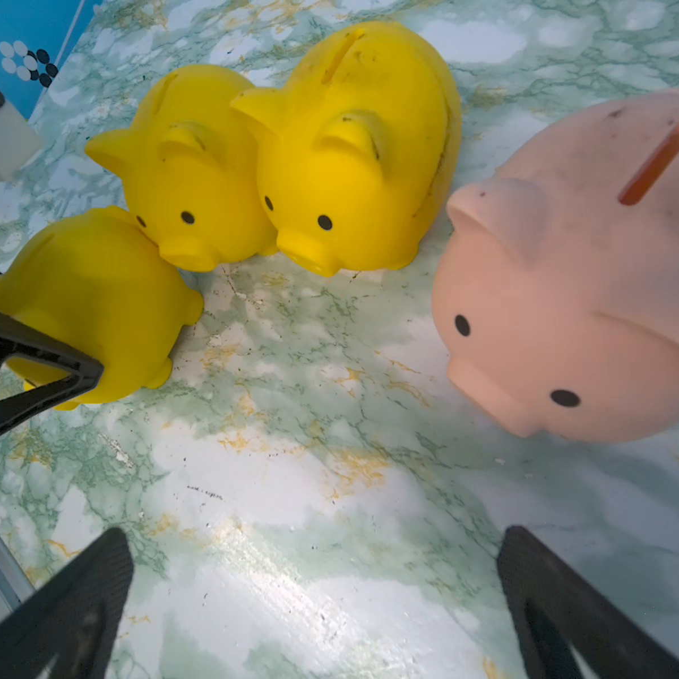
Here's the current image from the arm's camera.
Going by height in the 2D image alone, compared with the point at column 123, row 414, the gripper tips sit lower.
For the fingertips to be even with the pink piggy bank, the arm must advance 0.04 meters.
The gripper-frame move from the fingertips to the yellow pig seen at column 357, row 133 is 0.02 meters right, 0.09 meters up and 0.11 meters forward.
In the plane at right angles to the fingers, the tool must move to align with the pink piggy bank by 0.09 meters right and 0.06 meters up.
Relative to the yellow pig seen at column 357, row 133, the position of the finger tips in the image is lower.
